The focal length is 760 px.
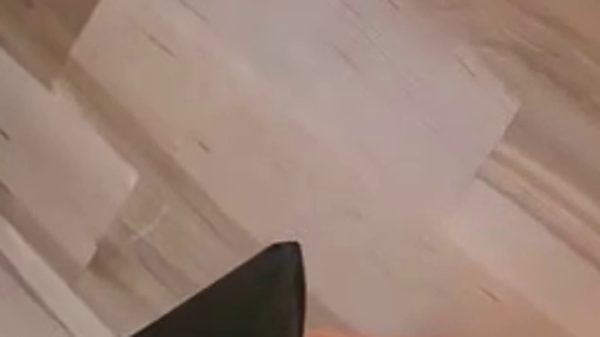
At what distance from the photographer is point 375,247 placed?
0.20 meters

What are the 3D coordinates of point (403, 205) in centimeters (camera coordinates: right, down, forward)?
(2.8, 1.0, 19.9)

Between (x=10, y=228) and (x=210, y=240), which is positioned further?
(x=10, y=228)

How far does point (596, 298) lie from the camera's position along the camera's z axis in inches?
6.78

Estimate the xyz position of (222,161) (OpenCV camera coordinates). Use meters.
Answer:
(-0.022, -0.002, 0.228)

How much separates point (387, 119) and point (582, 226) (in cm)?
5.9

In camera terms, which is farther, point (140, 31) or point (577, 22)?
point (140, 31)

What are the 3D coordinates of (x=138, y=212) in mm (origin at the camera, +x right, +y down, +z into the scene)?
(-48, 13, 242)

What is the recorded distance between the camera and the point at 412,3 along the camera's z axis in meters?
0.20

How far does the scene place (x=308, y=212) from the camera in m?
0.21

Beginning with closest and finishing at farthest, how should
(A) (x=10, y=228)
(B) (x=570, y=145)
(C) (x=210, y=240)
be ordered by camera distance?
(B) (x=570, y=145)
(C) (x=210, y=240)
(A) (x=10, y=228)

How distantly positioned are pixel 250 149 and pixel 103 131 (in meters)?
0.06

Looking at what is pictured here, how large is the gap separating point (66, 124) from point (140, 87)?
31 millimetres

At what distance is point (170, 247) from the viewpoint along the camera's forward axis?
0.770 ft

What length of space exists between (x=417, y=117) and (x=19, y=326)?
0.15 m

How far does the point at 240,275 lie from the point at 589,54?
121 millimetres

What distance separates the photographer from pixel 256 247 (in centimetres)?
22.0

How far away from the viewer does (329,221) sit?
0.21 metres

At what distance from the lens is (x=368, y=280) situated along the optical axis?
20.2cm

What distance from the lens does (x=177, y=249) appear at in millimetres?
233

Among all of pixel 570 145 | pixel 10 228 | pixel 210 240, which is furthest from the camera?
pixel 10 228

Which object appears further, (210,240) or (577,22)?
(210,240)

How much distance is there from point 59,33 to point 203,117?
0.07 metres
